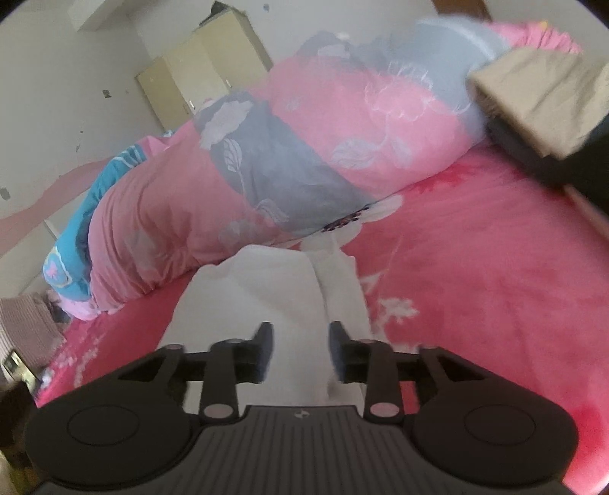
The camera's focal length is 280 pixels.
> What's the distance to the spot at pixel 365,125 from the camera position?
Approx. 36.9 cm.
> What's the distance to the spot at pixel 96,313 from the camera position?
Approx. 67.7 cm.
> What's the distance to the spot at pixel 249,105 from the camera position?
Approx. 45.5 cm.
> What's the distance to the spot at pixel 220,45 from the camera position?
Approx. 174.6 cm.
